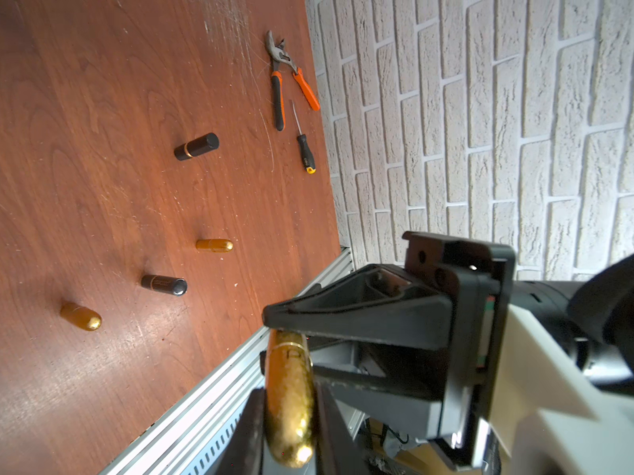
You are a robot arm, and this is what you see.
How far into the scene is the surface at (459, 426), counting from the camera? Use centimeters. 13.9 cm.
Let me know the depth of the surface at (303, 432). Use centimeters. It's about 6.8 cm away.
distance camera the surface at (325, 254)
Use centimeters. The camera is 74.1 cm from the surface at (325, 254).
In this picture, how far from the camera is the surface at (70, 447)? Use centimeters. The camera is 26.7 cm from the surface at (70, 447).
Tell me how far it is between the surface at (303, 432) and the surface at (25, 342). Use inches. About 13.4 in, straight-line.
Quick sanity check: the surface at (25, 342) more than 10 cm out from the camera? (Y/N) Y
